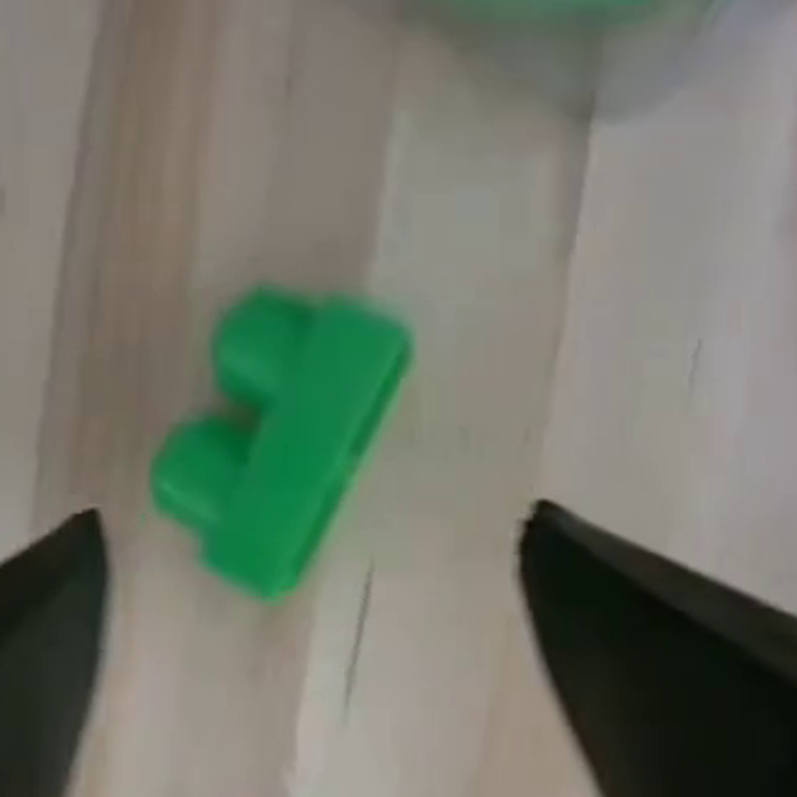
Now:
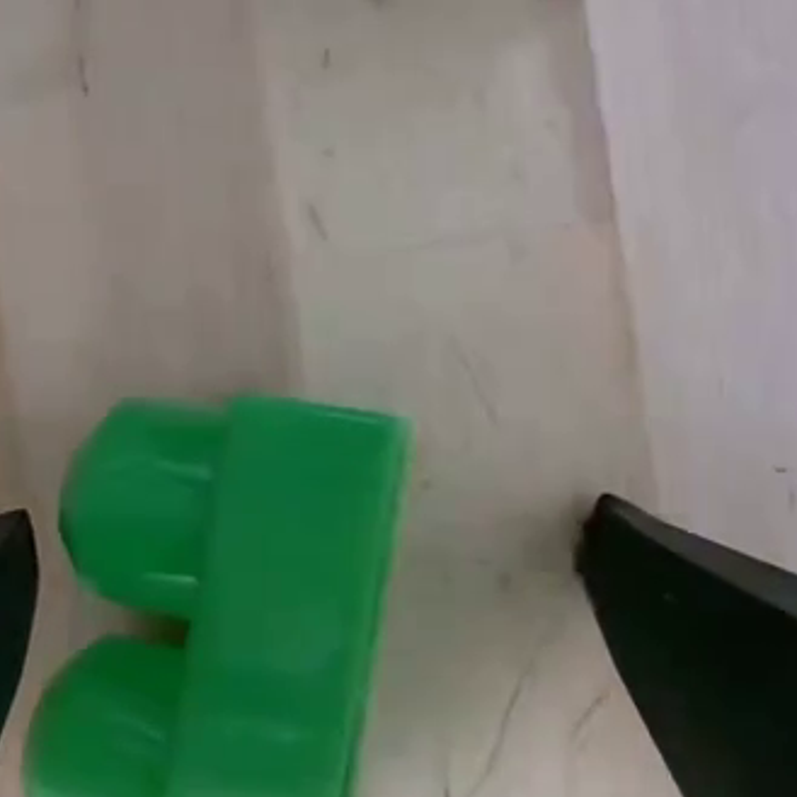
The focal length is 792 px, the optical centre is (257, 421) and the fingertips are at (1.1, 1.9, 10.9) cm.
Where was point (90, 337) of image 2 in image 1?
[248, 240]
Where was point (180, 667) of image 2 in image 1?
[257, 435]
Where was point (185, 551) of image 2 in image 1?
[275, 369]
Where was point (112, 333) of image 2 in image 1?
[261, 242]
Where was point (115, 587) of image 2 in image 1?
[234, 379]
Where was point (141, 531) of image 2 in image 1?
[260, 350]
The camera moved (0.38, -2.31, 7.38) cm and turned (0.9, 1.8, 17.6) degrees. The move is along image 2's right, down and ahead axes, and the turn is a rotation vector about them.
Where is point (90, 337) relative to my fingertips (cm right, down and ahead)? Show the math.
In image 1: (248, 240)
Lens distortion: small
With the camera's turn undone = (248, 240) rotated by (-0.9, -1.8, -17.6) degrees = (171, 267)
Disparity in x = 171 - 90 = 81 px
Pixels from centre = 171 - 257 = -86 px
Depth = (focal length · move right - pixels from centre · move ahead) / disparity = (792 · 0.38 - (-86) · 7.38) / 81 = (300.96 - (-634.68)) / 81 = 935.64 / 81 = 11.6 cm
Right of the camera = (x - centre x) · depth / focal length = (90 - 257) · 11.6 / 792 = -2.4 cm
Down from the camera = (y - centre y) · depth / focal length = (337 - 421) · 11.6 / 792 = -1.2 cm
From the fingertips = (right, down, depth) - fingertips = (-2.4, -1.2, 11.6) - (1.1, 1.9, 10.9) = (-3.5, -3.1, 0.7) cm
Between the fingers? no
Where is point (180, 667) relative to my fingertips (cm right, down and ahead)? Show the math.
In image 1: (257, 435)
Lens distortion: small
With the camera's turn undone = (257, 435) rotated by (-0.9, -1.8, -17.6) degrees = (239, 450)
Disparity in y = 450 - 667 = -217 px
Pixels from centre = 450 - 421 = 29 px
Depth = (focal length · move down - pixels from centre · move ahead) / disparity = (792 · (-2.31) - 29 · 7.38) / (-217) = (-1829.52 - 214.02) / (-217) = -2043.54 / (-217) = 9.4 cm
Right of the camera = (x - centre x) · depth / focal length = (180 - 257) · 9.4 / 792 = -0.9 cm
Down from the camera = (y - centre y) · depth / focal length = (667 - 421) · 9.4 / 792 = 2.9 cm
From the fingertips = (right, down, depth) - fingertips = (-0.9, 2.9, 9.4) - (1.1, 1.9, 10.9) = (-2.0, 1.0, -1.5) cm
Between the fingers? yes
